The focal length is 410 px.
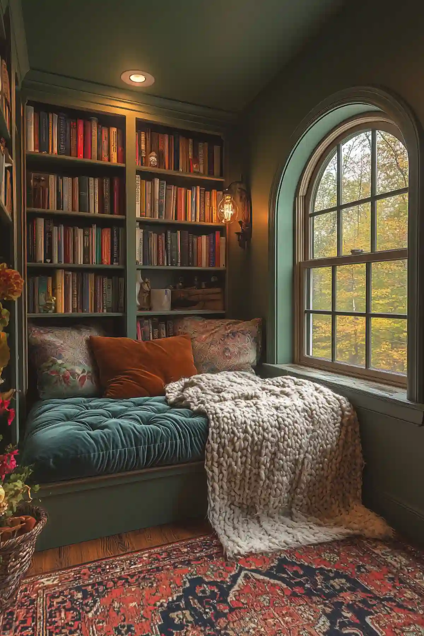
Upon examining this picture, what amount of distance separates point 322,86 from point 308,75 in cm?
16

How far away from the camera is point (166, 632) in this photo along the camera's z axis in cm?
130

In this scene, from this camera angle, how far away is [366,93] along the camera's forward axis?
6.66 ft

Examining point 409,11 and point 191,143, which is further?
point 191,143

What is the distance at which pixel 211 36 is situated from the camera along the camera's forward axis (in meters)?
2.29

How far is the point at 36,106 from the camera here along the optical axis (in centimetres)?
282

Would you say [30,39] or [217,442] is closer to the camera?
[217,442]

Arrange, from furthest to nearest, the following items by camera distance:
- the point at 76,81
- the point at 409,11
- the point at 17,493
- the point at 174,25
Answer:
the point at 76,81, the point at 174,25, the point at 409,11, the point at 17,493

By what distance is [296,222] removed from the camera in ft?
9.30

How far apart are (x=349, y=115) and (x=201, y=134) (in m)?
1.31

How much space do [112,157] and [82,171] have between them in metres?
0.28

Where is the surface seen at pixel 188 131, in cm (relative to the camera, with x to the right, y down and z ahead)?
(-18, -146, 324)

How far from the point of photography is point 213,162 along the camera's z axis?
3264mm

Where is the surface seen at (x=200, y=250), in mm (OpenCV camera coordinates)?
(-89, -524, 3221)

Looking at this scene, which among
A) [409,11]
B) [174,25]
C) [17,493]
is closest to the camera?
[17,493]

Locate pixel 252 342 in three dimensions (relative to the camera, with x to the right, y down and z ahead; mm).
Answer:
(283, 168, 2863)

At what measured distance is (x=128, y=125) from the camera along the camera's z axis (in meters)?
2.89

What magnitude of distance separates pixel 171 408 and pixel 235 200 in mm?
1678

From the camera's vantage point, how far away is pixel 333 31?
7.31 ft

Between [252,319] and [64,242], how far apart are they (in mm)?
1409

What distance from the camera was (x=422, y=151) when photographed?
176cm

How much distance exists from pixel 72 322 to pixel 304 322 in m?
1.65

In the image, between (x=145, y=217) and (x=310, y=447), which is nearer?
(x=310, y=447)
